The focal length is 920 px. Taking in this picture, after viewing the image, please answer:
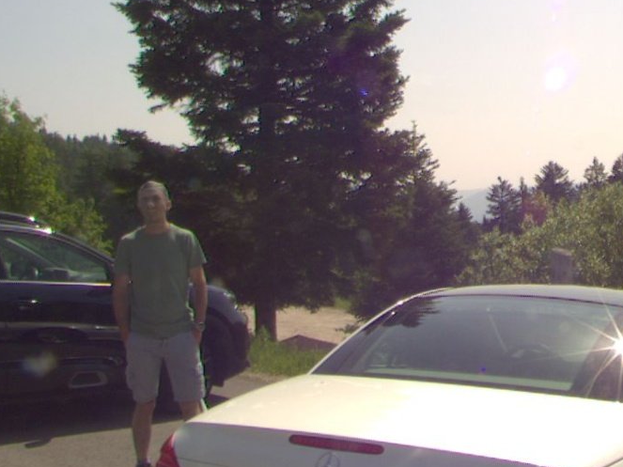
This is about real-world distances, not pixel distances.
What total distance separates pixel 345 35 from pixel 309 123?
72.7 inches

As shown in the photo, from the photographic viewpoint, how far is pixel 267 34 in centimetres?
1656

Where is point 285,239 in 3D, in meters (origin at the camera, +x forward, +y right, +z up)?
(16.53, -0.40, -0.09)

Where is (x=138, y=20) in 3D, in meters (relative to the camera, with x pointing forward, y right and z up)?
(19.07, -3.26, 4.02)

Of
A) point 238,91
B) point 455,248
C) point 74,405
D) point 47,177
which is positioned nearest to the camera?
point 74,405

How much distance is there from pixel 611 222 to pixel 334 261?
806cm

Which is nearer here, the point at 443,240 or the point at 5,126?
the point at 5,126

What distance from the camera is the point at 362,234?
17478mm

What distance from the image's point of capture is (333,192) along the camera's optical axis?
17.3 meters

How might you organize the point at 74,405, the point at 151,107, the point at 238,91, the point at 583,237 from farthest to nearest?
the point at 583,237
the point at 151,107
the point at 238,91
the point at 74,405

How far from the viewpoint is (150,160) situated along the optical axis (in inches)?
717

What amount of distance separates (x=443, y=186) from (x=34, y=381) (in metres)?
22.8

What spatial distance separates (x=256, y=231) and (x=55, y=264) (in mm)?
8705

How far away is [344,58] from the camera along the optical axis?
1677cm

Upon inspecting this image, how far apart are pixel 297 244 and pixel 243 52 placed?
3582 millimetres

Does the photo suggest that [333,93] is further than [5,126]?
No

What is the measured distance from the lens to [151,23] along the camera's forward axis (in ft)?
64.0

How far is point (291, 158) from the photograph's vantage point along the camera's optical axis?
678 inches

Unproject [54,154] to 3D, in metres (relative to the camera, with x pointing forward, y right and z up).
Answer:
(23.47, -5.87, 1.80)

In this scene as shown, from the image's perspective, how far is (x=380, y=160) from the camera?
1787 cm

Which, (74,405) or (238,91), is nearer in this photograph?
(74,405)

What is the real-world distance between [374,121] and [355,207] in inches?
61.4

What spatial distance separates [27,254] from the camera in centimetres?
922
